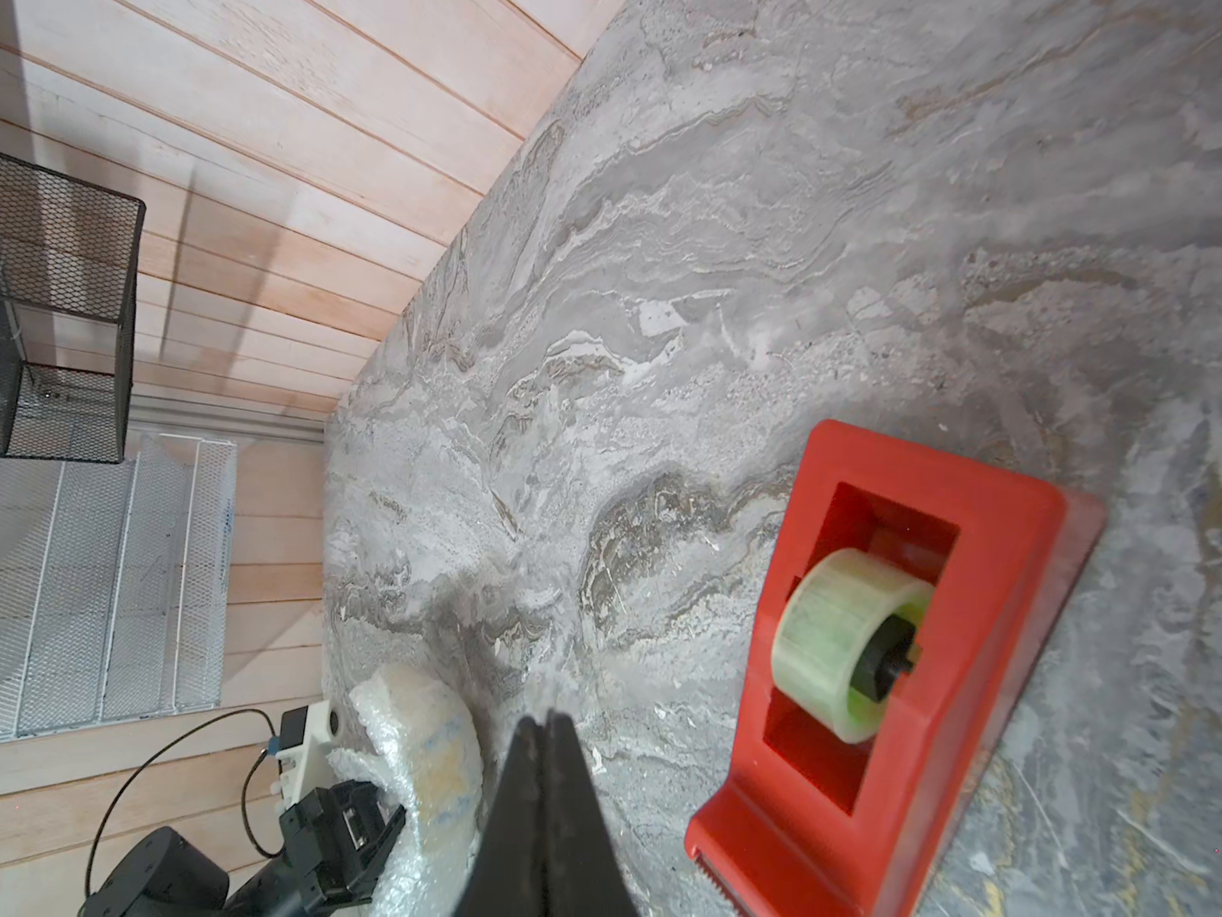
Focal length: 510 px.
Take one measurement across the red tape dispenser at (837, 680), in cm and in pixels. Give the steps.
True size: about 8.2 cm
Edge pixels: (749, 653), (1001, 731)
Size in pixels = sqrt((1001 - 749)^2 + (731 - 653)^2) = 264 px
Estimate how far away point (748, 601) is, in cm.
23.8
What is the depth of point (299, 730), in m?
0.442
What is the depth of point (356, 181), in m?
0.475
